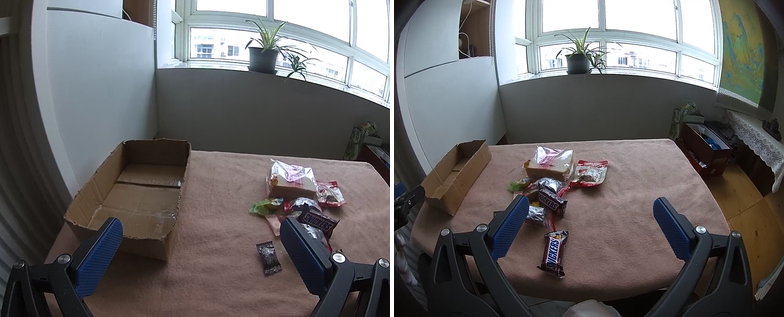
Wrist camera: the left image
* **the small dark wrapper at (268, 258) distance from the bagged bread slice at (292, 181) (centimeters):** 17.6
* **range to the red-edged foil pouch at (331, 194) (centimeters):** 33.2
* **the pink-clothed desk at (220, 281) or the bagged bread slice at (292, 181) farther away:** bagged bread slice
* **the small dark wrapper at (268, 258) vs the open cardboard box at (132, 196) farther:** open cardboard box
